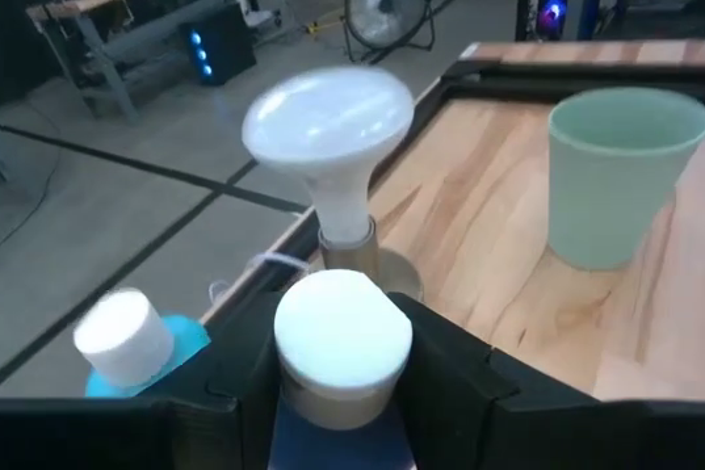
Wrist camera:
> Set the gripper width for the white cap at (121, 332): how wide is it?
2.6 cm
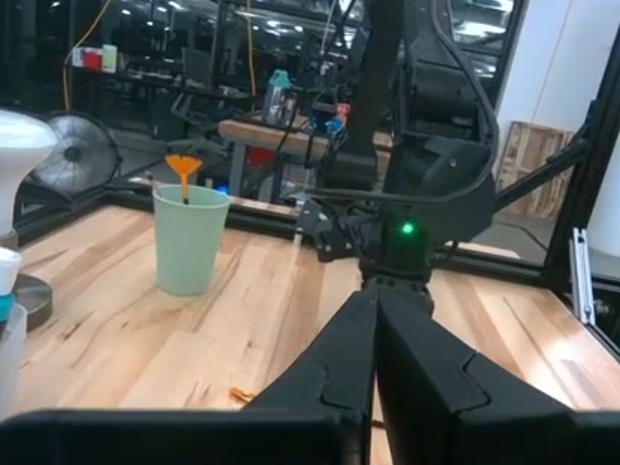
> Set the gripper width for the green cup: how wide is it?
6.8 cm
